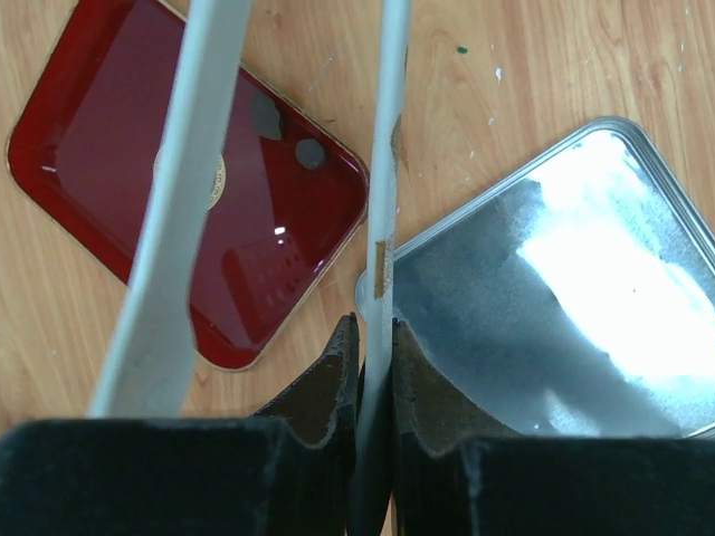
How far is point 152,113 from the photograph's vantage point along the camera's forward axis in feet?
1.10

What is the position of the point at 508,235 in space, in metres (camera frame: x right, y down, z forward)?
(0.088, -0.019, 0.276)

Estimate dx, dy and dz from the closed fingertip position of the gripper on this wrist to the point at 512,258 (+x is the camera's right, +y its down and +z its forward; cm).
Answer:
(8.4, -2.4, 12.8)

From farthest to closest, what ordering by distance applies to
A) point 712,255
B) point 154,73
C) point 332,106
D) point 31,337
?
point 31,337
point 154,73
point 332,106
point 712,255

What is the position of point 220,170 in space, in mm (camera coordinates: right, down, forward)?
(-90, -64, 323)

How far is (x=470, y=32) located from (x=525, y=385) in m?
0.21

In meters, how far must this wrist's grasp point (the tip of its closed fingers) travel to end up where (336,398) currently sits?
0.06

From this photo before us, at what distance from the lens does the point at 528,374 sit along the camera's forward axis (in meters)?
0.28

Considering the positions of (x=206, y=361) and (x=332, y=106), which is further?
(x=206, y=361)

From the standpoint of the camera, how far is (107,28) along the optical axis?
33.6 centimetres

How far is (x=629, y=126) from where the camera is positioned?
24.8 centimetres

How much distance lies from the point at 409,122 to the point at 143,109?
0.18 metres

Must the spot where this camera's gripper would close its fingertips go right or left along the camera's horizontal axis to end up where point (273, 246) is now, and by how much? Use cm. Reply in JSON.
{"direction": "left", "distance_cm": 6.1}

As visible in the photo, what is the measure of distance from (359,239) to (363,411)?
8.80 inches

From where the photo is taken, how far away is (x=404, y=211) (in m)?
0.29

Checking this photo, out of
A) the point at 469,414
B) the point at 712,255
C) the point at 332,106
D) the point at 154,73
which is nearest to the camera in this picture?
the point at 469,414

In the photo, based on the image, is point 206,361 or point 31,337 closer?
point 206,361

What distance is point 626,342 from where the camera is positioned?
0.867 ft

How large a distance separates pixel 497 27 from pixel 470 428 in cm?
26.0

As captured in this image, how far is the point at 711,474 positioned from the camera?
3.1 cm

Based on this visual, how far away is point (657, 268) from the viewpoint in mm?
255

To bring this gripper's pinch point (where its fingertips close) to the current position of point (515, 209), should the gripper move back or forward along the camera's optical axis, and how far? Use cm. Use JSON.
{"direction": "forward", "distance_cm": 12.4}

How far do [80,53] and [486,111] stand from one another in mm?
277

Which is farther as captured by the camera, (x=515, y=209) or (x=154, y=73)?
(x=154, y=73)

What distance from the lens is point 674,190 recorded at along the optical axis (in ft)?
0.81

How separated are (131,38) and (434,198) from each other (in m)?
0.23

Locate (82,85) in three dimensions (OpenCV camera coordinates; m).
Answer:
(-0.194, -0.129, 0.349)
